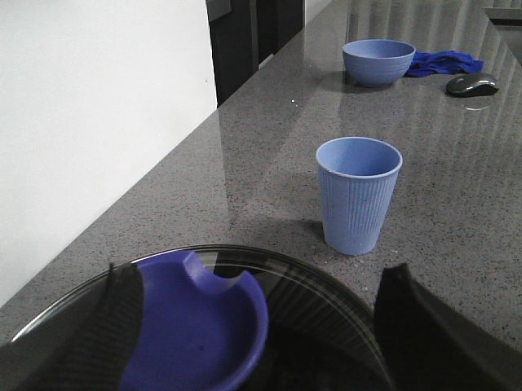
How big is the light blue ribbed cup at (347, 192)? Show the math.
Physical span ≈ 12.2 cm
Edge pixels: (331, 246), (365, 138)
Span in pixels = √((365 − 331)² + (246 − 138)²) = 113 px
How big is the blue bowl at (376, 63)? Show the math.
Physical span ≈ 13.1 cm
Edge pixels: (344, 63), (410, 63)
Span in pixels = 410 − 344 = 66 px
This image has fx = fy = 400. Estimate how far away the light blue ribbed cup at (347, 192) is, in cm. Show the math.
Distance = focal length × physical span / span in pixels = 400 × 12.2 / 113 = 43.2 cm
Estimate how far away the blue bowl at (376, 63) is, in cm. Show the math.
Distance = focal length × physical span / span in pixels = 400 × 13.1 / 66 = 79.4 cm
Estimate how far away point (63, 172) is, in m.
0.432
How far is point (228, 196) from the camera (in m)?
0.533
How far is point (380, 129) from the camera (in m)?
0.692
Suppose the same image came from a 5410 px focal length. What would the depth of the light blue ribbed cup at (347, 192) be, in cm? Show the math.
Distance = focal length × physical span / span in pixels = 5410 × 12.2 / 113 = 584.1 cm
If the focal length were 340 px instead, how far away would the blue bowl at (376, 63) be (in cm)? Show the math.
Distance = focal length × physical span / span in pixels = 340 × 13.1 / 66 = 67.5 cm
